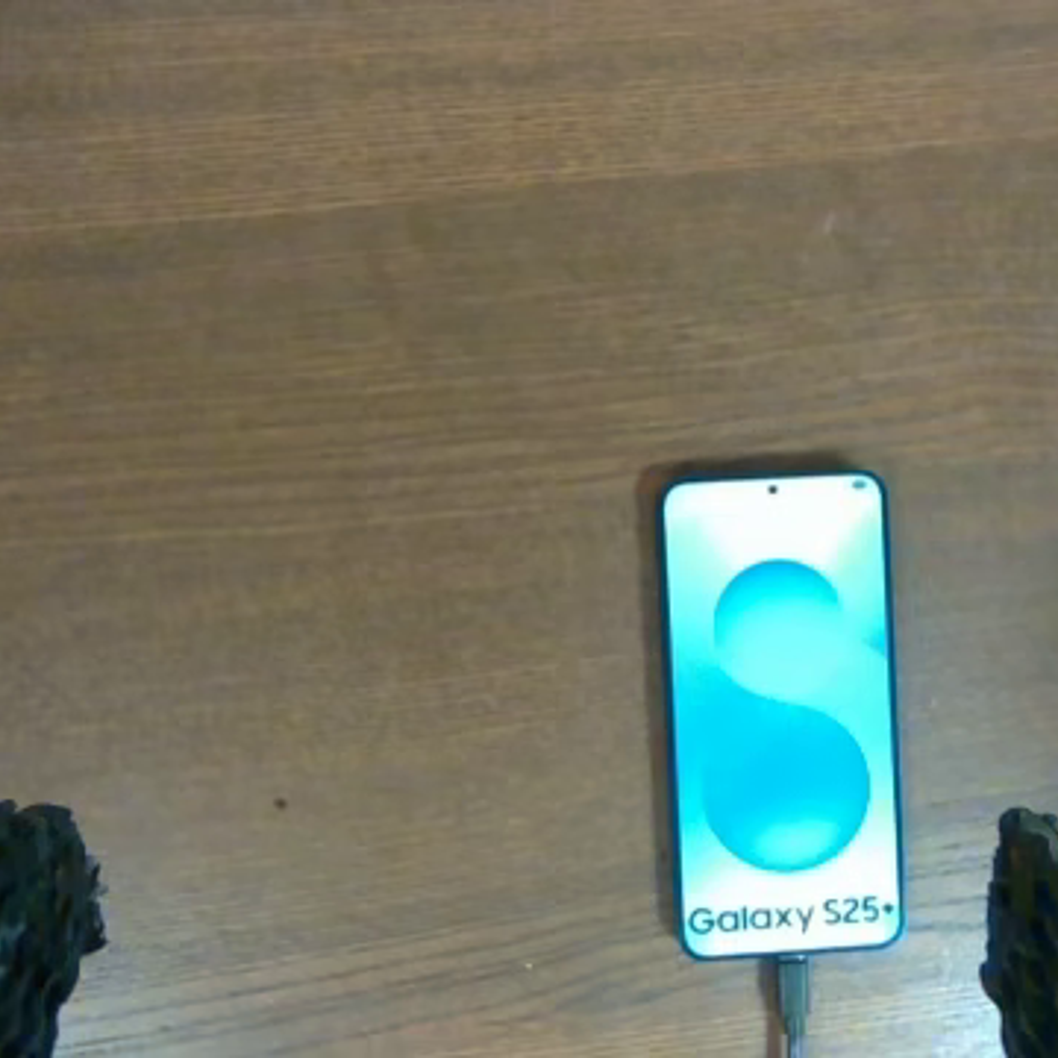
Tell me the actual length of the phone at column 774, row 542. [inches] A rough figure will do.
6 inches
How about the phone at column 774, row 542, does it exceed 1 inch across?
yes
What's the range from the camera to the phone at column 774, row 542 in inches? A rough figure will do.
12 inches
